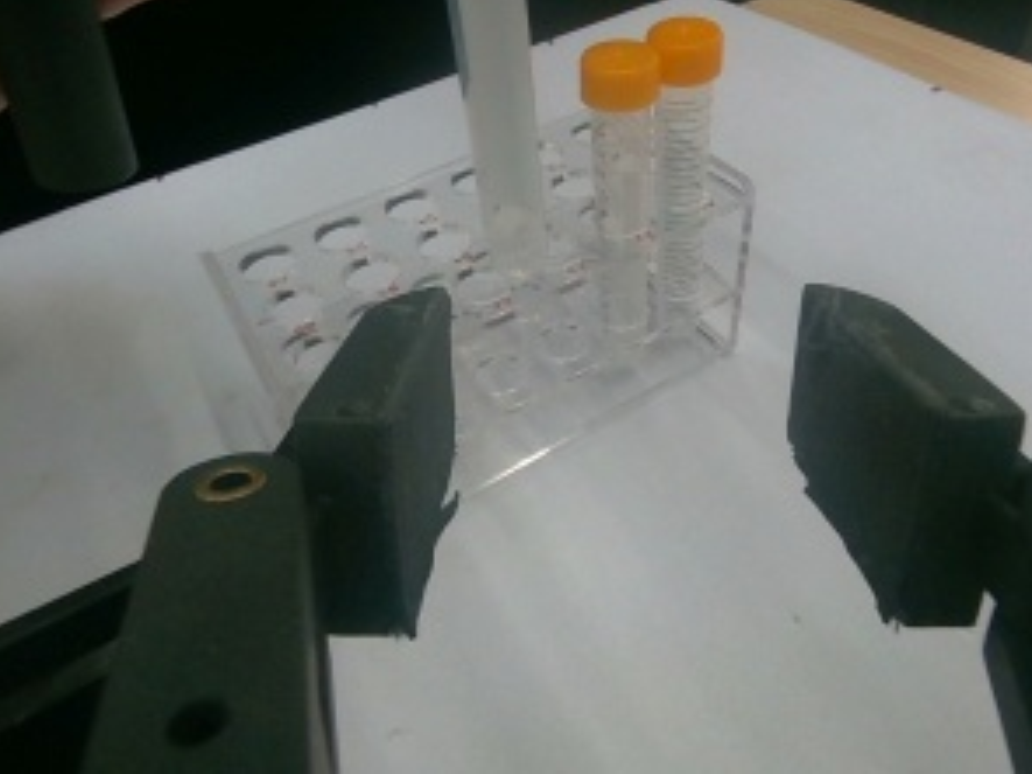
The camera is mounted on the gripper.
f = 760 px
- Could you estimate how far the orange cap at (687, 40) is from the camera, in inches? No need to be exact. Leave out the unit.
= 8
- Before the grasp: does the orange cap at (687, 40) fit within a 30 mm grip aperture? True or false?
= true
